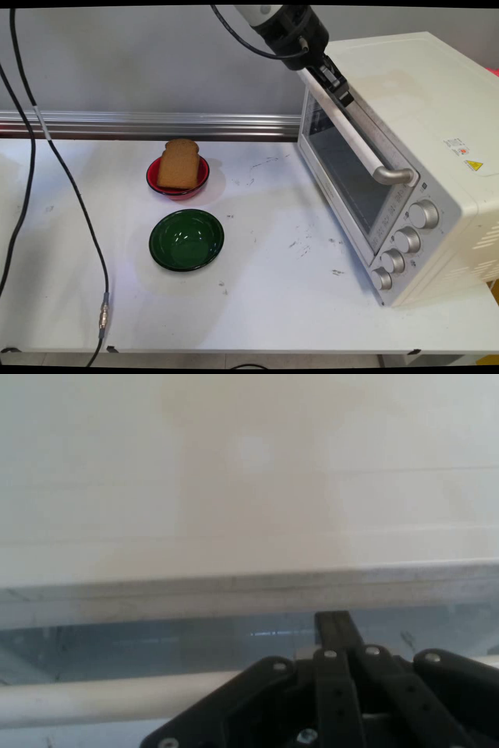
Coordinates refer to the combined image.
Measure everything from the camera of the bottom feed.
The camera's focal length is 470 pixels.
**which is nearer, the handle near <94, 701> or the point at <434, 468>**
The handle near <94, 701>.

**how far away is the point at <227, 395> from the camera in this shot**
25.3 cm.

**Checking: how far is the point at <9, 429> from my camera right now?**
23.8 cm.

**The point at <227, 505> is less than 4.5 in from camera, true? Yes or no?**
No.

